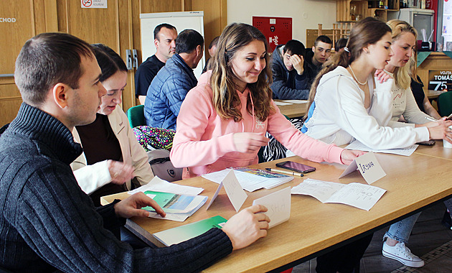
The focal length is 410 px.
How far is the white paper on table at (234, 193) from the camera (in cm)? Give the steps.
Endpoints: (231, 169), (237, 212)
Physical size ≈ 14.4 cm
Size in pixels = √((237 - 231)² + (212 - 169)²) = 43 px
Depth = focal length × physical size / size in pixels = 410 × 14.4 / 43 = 137.3 cm
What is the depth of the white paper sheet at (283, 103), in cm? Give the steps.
Endpoints: (274, 103), (293, 103)
Physical size ≈ 19.4 cm
Size in pixels = 293 - 274 = 19 px
Depth = focal length × physical size / size in pixels = 410 × 19.4 / 19 = 418.6 cm
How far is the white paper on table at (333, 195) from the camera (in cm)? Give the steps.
Endpoints: (297, 185), (379, 199)
Physical size ≈ 31.6 cm
Size in pixels = √((379 - 297)² + (199 - 185)²) = 83 px
Depth = focal length × physical size / size in pixels = 410 × 31.6 / 83 = 156.1 cm
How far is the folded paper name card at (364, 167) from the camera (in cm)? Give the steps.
Endpoints: (339, 178), (376, 157)
Physical size ≈ 17.7 cm
Size in pixels = √((376 - 339)² + (178 - 157)²) = 43 px
Depth = focal length × physical size / size in pixels = 410 × 17.7 / 43 = 168.8 cm
